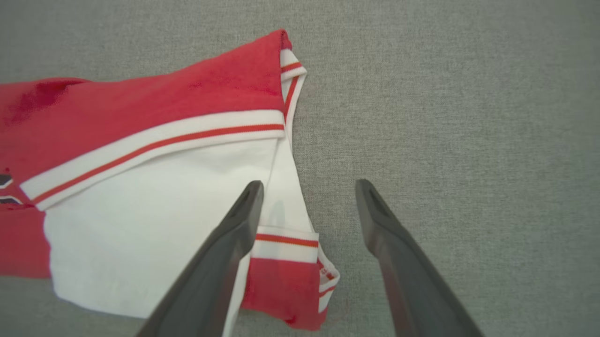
1. Distance of the surface at (x=90, y=164) from the lens?
0.133 m
2. Is the surface at (x=394, y=226) nearer the camera than the surface at (x=386, y=51) is?
Yes
3. How far does the surface at (x=176, y=94) lie from the point of view of this shot?
0.134 m
4. What's the spatial distance between the surface at (x=458, y=126) and the surface at (x=386, y=51)?
0.070 m
5. What is the direct line distance between the surface at (x=90, y=164) and the surface at (x=494, y=180)?
0.248 m
6. How far apart are the surface at (x=394, y=226) and the surface at (x=176, y=94) in real space, point to point?
0.133 m
